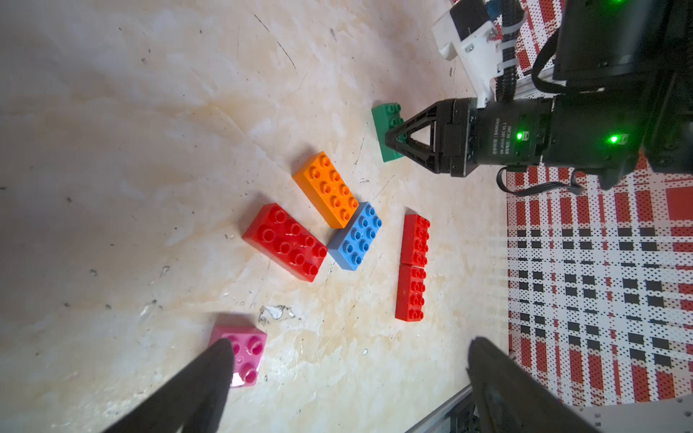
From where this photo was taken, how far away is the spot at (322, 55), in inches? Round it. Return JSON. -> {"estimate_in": 10}
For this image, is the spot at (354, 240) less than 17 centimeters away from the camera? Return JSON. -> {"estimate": false}
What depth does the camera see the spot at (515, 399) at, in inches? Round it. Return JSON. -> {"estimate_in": 3}
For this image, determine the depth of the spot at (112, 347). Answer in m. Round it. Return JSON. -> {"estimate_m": 0.13}
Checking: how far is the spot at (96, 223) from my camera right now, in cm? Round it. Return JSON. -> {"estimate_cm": 13}
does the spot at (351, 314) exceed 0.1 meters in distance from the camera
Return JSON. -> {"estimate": true}
